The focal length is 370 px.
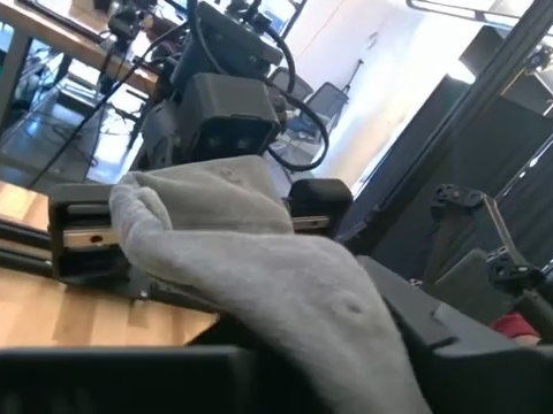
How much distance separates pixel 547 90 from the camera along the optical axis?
326.3 cm

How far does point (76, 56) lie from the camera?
1522mm

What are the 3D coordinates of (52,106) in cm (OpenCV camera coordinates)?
(-145.4, -65.5, 249.4)

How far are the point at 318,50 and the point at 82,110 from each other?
2681mm

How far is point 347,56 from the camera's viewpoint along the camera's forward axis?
13.919ft

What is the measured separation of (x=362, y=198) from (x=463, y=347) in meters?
3.144

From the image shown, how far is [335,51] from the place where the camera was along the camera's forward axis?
166.66 inches

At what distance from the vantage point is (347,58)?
167.23 inches

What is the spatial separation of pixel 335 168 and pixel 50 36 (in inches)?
130.35

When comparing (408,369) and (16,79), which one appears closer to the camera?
(408,369)

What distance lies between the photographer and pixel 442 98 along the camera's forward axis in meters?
2.751

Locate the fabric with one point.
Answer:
(259, 265)

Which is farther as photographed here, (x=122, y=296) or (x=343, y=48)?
(x=343, y=48)

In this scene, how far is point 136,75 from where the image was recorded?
59.18 inches

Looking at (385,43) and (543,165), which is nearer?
(543,165)

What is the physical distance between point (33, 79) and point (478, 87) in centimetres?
260.7

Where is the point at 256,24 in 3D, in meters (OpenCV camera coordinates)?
(-0.013, -0.120, 0.247)

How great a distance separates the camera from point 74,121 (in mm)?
2500
